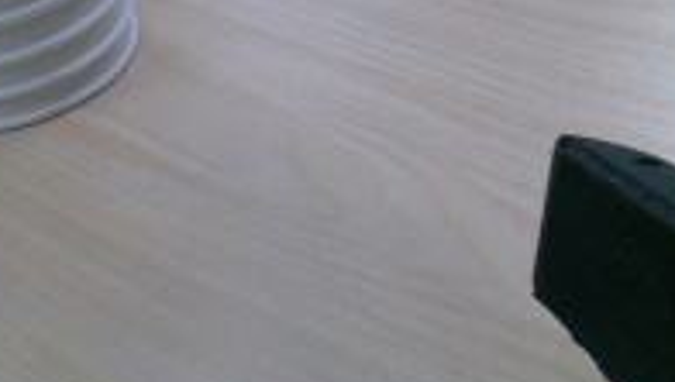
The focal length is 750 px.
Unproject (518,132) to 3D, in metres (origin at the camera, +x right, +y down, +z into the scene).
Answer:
(0.048, -0.016, 0.217)

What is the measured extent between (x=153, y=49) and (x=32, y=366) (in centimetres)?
11.3

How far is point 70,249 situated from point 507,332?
4.03 inches

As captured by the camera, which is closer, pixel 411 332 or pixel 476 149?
pixel 411 332

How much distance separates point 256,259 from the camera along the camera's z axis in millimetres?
181

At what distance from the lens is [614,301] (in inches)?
3.68

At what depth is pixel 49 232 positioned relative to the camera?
18.0 cm

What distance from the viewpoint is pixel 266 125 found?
212 mm

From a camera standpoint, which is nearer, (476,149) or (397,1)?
(476,149)

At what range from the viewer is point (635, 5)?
0.26 m

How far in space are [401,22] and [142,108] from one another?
90 millimetres

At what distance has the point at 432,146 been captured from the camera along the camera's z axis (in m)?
0.21

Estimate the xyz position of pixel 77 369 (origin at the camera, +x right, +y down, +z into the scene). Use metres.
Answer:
(-0.056, 0.039, 0.158)

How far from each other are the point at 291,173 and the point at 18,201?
0.238 ft

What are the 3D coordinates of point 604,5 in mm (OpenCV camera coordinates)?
(85, -61, 261)

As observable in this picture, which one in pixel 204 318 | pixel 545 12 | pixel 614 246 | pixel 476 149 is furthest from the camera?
pixel 545 12

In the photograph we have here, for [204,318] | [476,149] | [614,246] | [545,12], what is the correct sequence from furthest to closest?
[545,12] > [476,149] > [204,318] > [614,246]

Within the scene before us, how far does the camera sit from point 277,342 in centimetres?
16.8

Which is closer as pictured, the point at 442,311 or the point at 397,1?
the point at 442,311

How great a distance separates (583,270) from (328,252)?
9.3 centimetres

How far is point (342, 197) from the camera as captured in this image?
0.644 feet

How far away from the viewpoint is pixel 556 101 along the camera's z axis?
227 millimetres

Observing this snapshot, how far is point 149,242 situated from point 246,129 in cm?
4.7
